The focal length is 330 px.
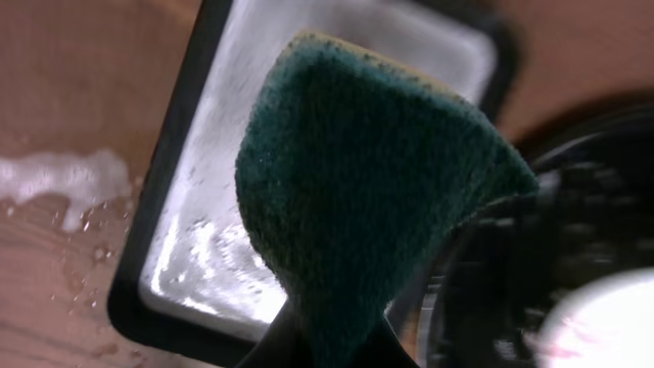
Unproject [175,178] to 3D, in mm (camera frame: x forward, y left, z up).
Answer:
(225, 105, 4)

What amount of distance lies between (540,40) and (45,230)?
0.388 m

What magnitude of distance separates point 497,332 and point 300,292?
266 mm

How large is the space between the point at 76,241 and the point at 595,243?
0.400 metres

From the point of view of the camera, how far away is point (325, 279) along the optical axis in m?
0.066

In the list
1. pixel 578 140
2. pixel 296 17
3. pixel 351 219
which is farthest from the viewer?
pixel 578 140

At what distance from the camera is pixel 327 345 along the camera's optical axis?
0.214 ft

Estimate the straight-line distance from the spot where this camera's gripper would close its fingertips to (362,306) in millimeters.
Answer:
31

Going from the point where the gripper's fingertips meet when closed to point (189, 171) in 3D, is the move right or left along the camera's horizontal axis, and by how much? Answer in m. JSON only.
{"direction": "left", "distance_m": 0.094}

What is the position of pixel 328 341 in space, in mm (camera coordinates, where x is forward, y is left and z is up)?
(65, 0, -31)

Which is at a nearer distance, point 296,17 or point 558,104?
point 296,17

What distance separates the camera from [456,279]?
10.23 inches

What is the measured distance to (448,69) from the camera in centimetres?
22.8

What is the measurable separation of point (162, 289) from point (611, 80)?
373mm

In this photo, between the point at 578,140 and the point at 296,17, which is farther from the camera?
the point at 578,140

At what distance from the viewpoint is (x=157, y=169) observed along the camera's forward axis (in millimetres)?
214

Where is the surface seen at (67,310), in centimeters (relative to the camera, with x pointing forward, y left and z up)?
(24.5, 19.5, -9.4)

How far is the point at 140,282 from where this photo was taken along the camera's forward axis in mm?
232

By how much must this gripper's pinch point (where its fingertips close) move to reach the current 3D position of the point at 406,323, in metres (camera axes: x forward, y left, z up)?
(0.166, -0.062, -0.076)

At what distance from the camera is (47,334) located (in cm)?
24.7

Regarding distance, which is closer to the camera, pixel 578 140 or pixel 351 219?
pixel 351 219

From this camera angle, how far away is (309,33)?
0.211 metres

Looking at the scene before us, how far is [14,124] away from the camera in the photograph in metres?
0.224

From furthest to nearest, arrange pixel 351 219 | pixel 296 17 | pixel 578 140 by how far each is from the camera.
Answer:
pixel 578 140
pixel 296 17
pixel 351 219

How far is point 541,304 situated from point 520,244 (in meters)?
0.055

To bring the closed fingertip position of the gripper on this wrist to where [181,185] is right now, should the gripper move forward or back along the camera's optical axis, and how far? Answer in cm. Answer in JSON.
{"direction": "forward", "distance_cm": 13.1}

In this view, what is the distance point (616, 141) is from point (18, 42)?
43.2 cm
